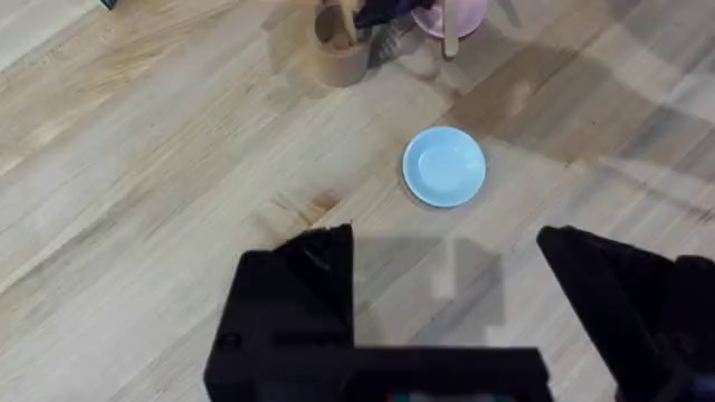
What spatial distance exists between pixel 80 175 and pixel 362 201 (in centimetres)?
27.0

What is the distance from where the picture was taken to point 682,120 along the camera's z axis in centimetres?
41.4

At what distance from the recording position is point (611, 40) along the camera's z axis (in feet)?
1.399

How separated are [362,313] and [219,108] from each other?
0.242 metres

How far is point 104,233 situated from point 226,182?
121 millimetres

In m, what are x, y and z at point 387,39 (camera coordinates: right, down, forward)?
(0.034, -0.171, 0.421)

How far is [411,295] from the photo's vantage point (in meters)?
0.377

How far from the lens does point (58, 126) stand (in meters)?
0.395

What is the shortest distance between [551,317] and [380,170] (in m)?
0.210

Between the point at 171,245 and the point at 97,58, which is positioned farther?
the point at 97,58

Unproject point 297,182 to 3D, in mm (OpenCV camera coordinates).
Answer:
(-55, -22, 393)

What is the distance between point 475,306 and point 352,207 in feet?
0.483

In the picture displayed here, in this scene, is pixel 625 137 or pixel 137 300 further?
pixel 625 137

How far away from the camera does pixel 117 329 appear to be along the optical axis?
0.365 metres

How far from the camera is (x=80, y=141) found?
39.4 cm

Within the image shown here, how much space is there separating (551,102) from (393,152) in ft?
0.558

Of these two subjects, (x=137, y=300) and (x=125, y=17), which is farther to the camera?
(x=125, y=17)

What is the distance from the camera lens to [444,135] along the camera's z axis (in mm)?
395

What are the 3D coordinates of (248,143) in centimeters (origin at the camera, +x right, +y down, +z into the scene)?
(-10.3, -6.0, 39.8)

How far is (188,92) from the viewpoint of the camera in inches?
15.95

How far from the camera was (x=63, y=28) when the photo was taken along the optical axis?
413mm
